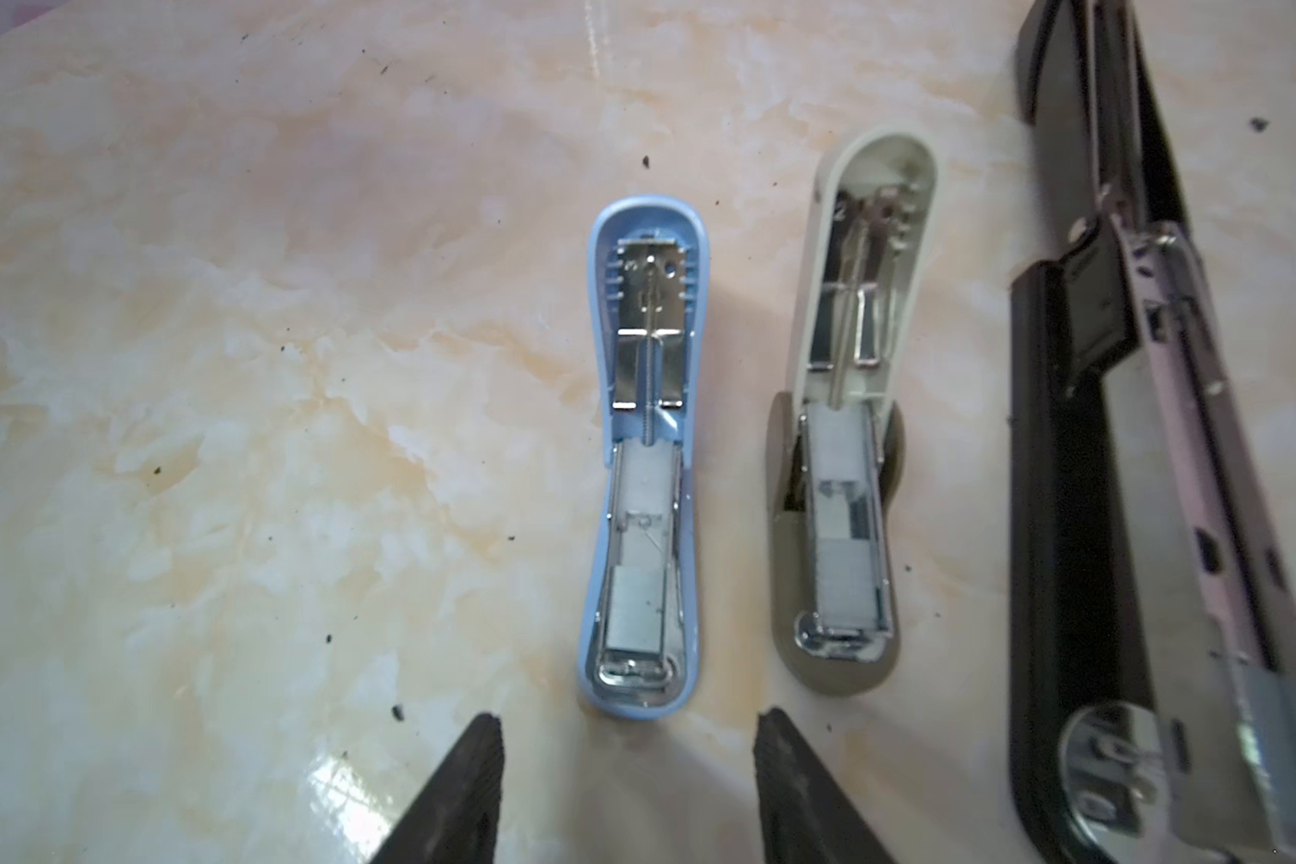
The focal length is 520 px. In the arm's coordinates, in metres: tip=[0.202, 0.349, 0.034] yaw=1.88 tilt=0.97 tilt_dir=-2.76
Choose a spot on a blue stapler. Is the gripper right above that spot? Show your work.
Blue stapler: pixel (646, 247)
Spot straight below the gripper: (629, 739)
Error right in the picture ≈ 0.008 m
Error up in the picture ≈ 0.090 m
Picture right, in the arm's axes = (cos(yaw), sin(yaw)) = (cos(1.88), sin(1.88)) = (-0.304, 0.953)
Picture up, in the arm's axes = (-sin(yaw), cos(yaw)) = (-0.953, -0.304)
Move = error right × picture right + error up × picture up = 0.008 × (-0.304, 0.953) + 0.090 × (-0.953, -0.304) = (-0.088, -0.020) m
Goal = tip + move = (0.202, 0.349) + (-0.088, -0.020) = (0.114, 0.329) m
Length of the move = √((-0.088)² + (-0.020)²) = 0.090 m
Lined up (within 0.02 m)? 0.090 ≥ 0.02, so no
